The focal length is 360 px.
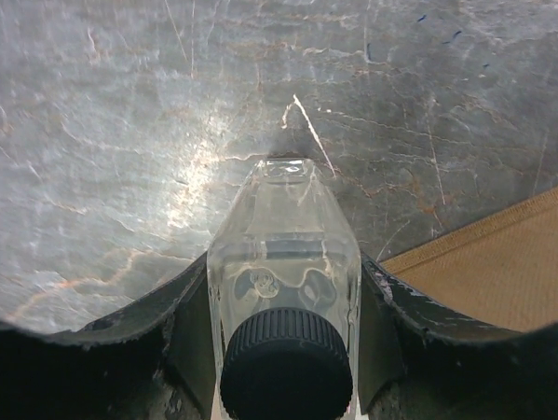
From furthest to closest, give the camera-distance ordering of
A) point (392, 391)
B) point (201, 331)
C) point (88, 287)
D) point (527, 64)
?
point (88, 287) → point (527, 64) → point (201, 331) → point (392, 391)

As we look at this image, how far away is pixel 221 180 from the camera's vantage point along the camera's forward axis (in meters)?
0.28

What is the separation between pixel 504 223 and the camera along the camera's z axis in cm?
28.2

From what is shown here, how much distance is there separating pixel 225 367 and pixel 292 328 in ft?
0.07

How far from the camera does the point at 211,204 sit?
286 millimetres

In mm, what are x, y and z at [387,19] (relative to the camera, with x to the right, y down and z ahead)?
(77, -134, 250)

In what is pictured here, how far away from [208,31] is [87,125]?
11.4 centimetres

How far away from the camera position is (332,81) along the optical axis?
261 millimetres

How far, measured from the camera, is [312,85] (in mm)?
262

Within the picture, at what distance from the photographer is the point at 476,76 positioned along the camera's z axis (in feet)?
0.85

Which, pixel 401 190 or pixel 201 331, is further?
pixel 401 190

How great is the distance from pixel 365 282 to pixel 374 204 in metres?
0.18

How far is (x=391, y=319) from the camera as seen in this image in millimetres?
83

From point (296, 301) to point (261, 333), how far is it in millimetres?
15

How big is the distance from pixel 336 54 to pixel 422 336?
0.769 feet

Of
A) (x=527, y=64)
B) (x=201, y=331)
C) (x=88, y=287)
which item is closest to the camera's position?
(x=201, y=331)

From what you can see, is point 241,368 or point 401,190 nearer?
point 241,368

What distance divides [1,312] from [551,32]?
1.588 feet

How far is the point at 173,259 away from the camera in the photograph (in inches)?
11.76

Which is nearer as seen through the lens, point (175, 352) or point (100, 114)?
point (175, 352)

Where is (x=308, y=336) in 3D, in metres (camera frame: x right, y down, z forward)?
(0.008, 0.032, 0.094)

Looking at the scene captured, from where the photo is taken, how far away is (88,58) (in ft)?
0.86

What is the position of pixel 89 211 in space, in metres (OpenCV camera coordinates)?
(-0.149, 0.001, 0.290)
